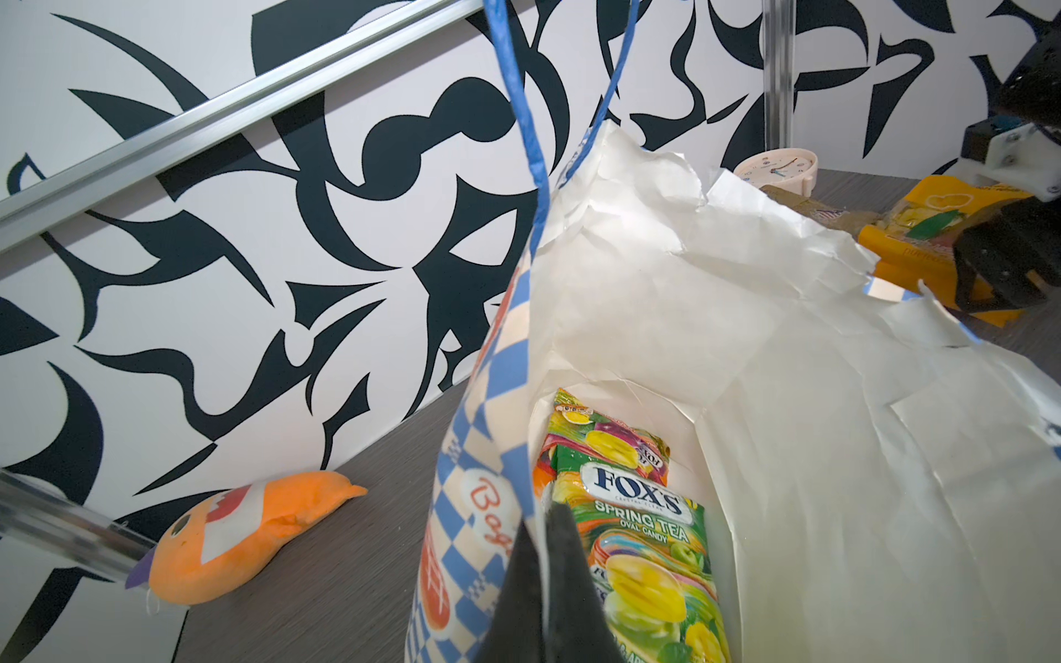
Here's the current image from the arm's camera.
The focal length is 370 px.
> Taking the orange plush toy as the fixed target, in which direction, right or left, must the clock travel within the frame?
Left.
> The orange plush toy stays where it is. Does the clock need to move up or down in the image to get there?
Down.
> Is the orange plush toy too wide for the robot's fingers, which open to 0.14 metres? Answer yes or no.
No.
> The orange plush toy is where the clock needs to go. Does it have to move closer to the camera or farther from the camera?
Closer.
